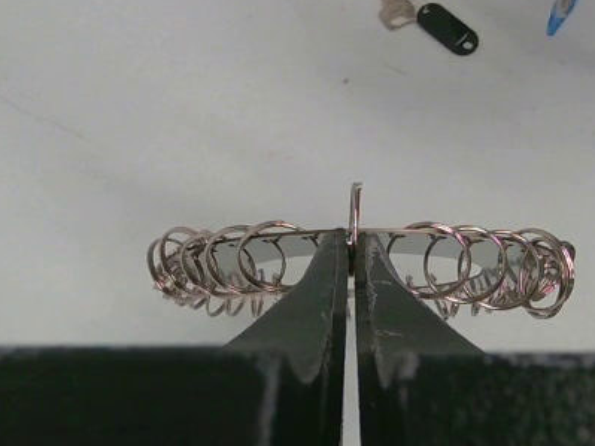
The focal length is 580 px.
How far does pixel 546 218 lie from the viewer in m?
0.342

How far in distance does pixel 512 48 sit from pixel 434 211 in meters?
0.126

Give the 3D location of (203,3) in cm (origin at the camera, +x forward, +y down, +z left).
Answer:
(42.0, -15.9, 6.8)

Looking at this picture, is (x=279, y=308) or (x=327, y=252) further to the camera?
(x=327, y=252)

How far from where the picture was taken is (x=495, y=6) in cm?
38.1

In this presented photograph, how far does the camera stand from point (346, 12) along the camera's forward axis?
0.399m

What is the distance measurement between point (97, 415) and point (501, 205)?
0.343 m

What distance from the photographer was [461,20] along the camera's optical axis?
383mm

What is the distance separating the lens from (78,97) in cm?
41.6

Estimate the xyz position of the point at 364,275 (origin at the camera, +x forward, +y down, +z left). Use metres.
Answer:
(0.115, 0.010, -0.013)

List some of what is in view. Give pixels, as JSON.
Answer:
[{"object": "keyring", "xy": [473, 264]}]

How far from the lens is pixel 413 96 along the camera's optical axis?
0.375 m

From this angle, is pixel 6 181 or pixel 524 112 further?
pixel 6 181

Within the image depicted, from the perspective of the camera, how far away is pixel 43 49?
43.1 centimetres

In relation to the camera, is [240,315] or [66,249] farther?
[66,249]

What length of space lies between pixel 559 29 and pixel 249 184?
0.764ft

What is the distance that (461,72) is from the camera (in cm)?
37.4

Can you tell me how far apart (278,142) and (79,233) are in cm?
13.9
